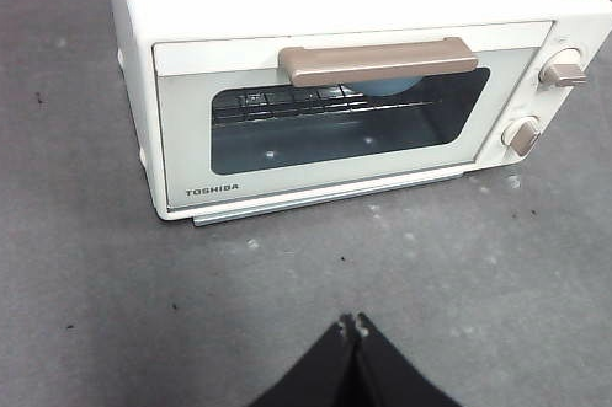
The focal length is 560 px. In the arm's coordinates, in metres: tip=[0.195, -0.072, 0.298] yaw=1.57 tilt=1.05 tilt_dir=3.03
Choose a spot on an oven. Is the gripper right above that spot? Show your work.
Oven: pixel (344, 71)
Spot straight below the gripper: below the image
Error right in the image ≈ 0.013 m
Error up in the image ≈ 0.235 m
Image right, in the arm's axes = (cos(yaw), sin(yaw)) = (cos(1.57), sin(1.57)) = (0.001, 1.000)
Image up, in the arm's axes = (-sin(yaw), cos(yaw)) = (-1.000, 0.001)
Move = error right × image right + error up × image up = 0.013 × (0.001, 1.000) + 0.235 × (-1.000, 0.001) = (-0.235, 0.013) m
New position = tip + move = (0.195, -0.072) + (-0.235, 0.013) = (-0.040, -0.059) m
Distance to move = √((-0.235)² + 0.013²) = 0.235 m
Lined up (within 0.02 m)? 0.235 ≥ 0.02, so no
